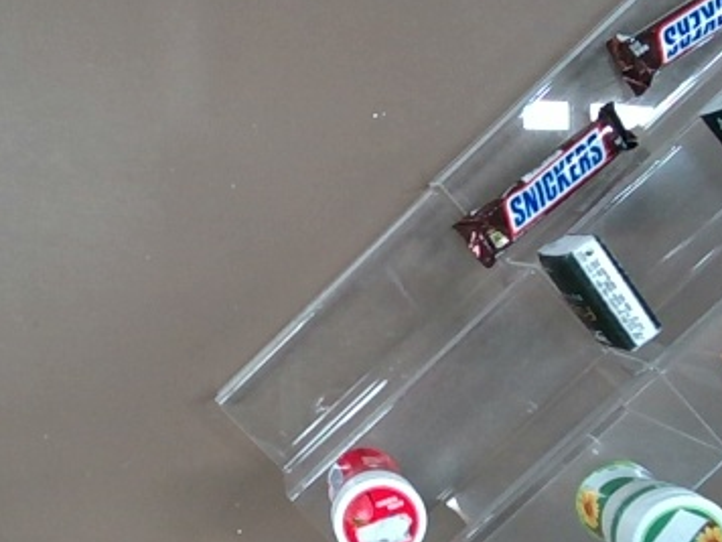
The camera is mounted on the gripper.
What is the distance between the camera and the point at (593, 13)?
(A) 634 mm
(B) 900 mm

(A)

Could you estimate how far the point at (566, 240) is from the camera?
(A) 2381 mm
(B) 227 mm
(C) 1088 mm
(D) 497 mm

(D)

Judging by depth only, is the point at (593, 508) nearer to the viewer than the point at (238, 244)?
(A) Yes
(B) No

(A)

The point at (637, 171) — depth?
(A) 617 mm
(B) 4000 mm
(C) 2145 mm
(D) 1151 mm

(A)

For this image, determine the depth of the point at (74, 344).
(A) 990 mm
(B) 599 mm

(B)

I'd like to know the distance between the point at (238, 244) and the point at (593, 13).
(A) 612 mm
(B) 310 mm
(C) 2380 mm
(D) 1207 mm

(B)

